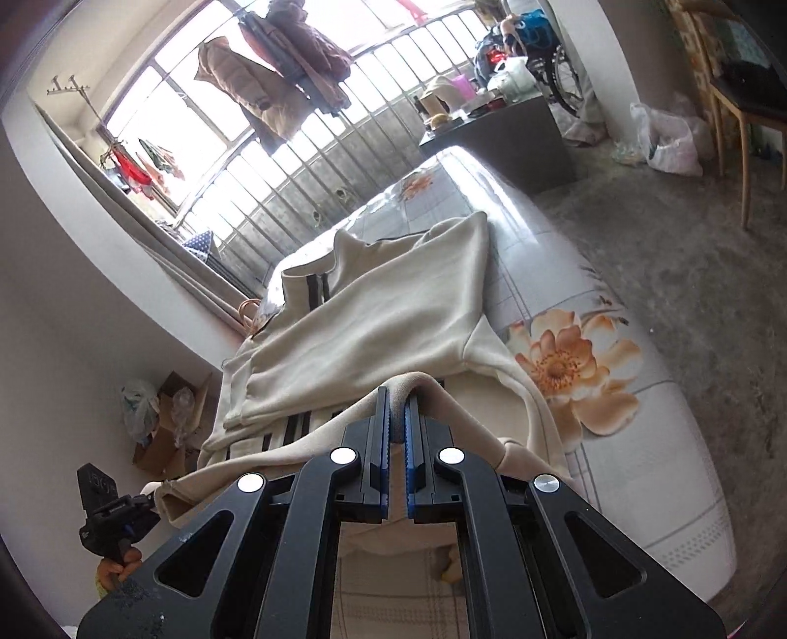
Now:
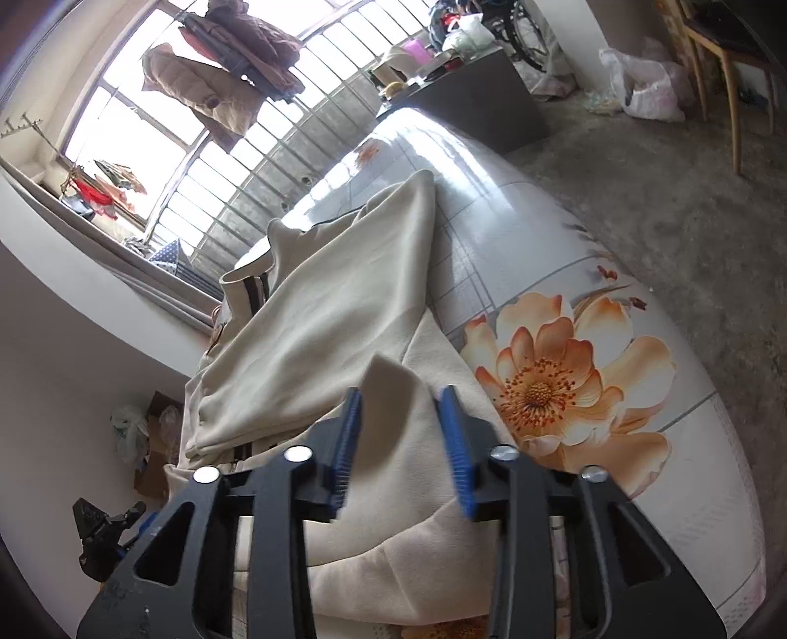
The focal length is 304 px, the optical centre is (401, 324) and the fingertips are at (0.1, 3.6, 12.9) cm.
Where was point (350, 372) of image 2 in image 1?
[424, 353]
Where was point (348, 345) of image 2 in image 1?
[420, 335]
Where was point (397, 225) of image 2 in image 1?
[458, 252]
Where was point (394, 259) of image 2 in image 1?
[457, 276]
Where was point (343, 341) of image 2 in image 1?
[416, 331]
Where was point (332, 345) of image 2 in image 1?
[407, 334]
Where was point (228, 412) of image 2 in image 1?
[286, 385]
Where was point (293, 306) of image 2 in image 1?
[362, 303]
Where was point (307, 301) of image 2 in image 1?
[377, 300]
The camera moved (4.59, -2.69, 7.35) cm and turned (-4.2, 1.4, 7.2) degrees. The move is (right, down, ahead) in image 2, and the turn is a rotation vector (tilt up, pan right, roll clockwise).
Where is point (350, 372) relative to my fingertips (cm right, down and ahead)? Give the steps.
In image 1: (424, 353)
Lens distortion: small
Corrected for the turn = (424, 353) rotated by (4.2, -1.4, -7.2) degrees = (419, 328)
Disparity in x = 419 - 350 = 69 px
Pixels from centre = 419 - 401 = 18 px
Depth = (focal length · move right - pixels from centre · move ahead) / disparity = (304 · 4.59 - 18 · 7.35) / 69 = (1395.36 - 132.3) / 69 = 1263.06 / 69 = 18.3 cm
Right of the camera = (x - centre x) · depth / focal length = (350 - 401) · 18.3 / 304 = -3.1 cm
Down from the camera = (y - centre y) · depth / focal length = (372 - 324) · 18.3 / 304 = 2.9 cm
From the fingertips = (right, down, depth) - fingertips = (-3.1, 2.9, 18.3) - (0.1, 3.6, 12.9) = (-3.2, -0.7, 5.4) cm
Between the fingers? no
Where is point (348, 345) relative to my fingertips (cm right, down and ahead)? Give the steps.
In image 1: (420, 335)
Lens distortion: small
Corrected for the turn = (420, 335) rotated by (4.2, -1.4, -7.2) degrees = (412, 311)
Disparity in x = 412 - 348 = 64 px
Pixels from centre = 412 - 401 = 11 px
Depth = (focal length · move right - pixels from centre · move ahead) / disparity = (304 · 4.59 - 11 · 7.35) / 64 = (1395.36 - 80.85) / 64 = 1314.51 / 64 = 20.5 cm
Right of the camera = (x - centre x) · depth / focal length = (348 - 401) · 20.5 / 304 = -3.6 cm
Down from the camera = (y - centre y) · depth / focal length = (345 - 324) · 20.5 / 304 = 1.4 cm
From the fingertips = (right, down, depth) - fingertips = (-3.6, 1.4, 20.5) - (0.1, 3.6, 12.9) = (-3.7, -2.2, 7.6) cm
Between the fingers? no
